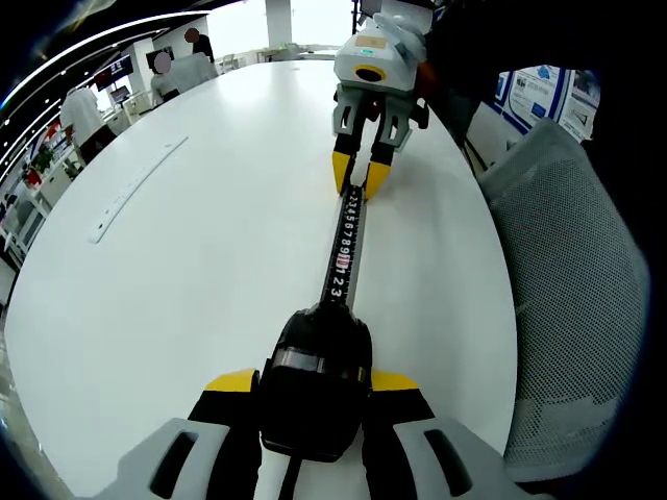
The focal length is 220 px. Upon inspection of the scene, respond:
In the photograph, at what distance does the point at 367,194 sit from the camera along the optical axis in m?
0.234

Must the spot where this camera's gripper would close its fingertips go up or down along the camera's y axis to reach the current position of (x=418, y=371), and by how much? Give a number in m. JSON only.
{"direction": "down", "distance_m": 0.027}

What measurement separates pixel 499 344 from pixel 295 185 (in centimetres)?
29.0

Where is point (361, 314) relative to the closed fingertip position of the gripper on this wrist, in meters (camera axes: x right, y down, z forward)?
(0.028, -0.018, 0.060)

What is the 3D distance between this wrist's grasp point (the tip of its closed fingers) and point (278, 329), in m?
0.066

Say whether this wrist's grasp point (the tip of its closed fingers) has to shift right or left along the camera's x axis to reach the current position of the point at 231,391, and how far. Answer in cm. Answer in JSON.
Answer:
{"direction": "left", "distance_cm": 4.4}

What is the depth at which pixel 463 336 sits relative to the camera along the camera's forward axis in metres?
0.162

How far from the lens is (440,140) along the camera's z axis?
0.352m

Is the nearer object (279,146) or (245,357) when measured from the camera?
(245,357)

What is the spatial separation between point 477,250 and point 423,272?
0.088 m

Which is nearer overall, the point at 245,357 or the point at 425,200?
the point at 245,357

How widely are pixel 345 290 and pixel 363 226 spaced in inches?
2.95

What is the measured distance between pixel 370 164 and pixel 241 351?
21.9 cm

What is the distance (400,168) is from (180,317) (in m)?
0.327

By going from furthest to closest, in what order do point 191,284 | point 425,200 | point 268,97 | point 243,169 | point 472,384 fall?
point 268,97
point 243,169
point 425,200
point 191,284
point 472,384

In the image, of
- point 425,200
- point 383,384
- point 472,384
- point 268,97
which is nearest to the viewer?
point 383,384

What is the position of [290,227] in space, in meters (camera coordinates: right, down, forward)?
(-0.033, -0.037, 0.222)

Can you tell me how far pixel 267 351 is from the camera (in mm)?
159

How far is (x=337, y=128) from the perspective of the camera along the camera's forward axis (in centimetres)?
21.3

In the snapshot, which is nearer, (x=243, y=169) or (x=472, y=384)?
(x=472, y=384)

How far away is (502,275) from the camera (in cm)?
19.4

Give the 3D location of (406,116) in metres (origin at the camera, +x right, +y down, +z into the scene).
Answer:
(0.090, -0.158, 0.185)

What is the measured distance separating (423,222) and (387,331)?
13.4 centimetres

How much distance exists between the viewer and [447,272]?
0.642ft

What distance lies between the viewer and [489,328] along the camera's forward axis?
6.46 inches

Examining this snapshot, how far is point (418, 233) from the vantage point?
22.0 cm

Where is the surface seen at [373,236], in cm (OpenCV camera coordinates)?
(5.1, -2.7, 21.7)
